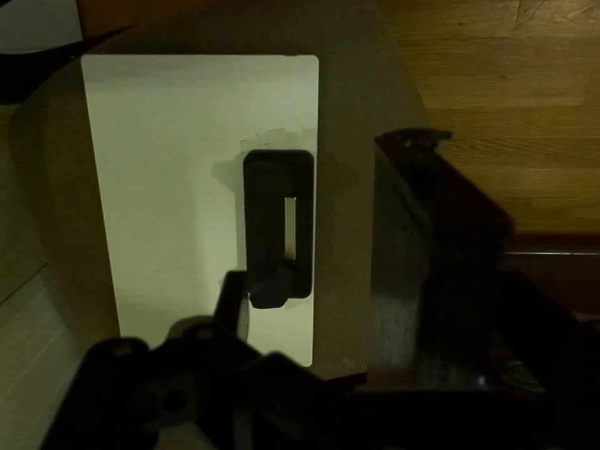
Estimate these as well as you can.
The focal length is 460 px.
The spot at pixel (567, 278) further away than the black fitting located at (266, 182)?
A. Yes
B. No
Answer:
A
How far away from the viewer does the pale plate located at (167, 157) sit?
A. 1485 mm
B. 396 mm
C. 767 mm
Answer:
B
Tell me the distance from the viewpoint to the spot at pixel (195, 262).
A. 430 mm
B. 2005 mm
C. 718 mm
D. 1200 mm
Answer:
A
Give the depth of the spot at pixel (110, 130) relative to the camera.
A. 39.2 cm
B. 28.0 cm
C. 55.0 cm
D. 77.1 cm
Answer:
A
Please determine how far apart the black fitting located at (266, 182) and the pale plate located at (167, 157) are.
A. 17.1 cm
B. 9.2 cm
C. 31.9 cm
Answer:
B
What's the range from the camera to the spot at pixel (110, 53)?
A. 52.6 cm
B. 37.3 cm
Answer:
B
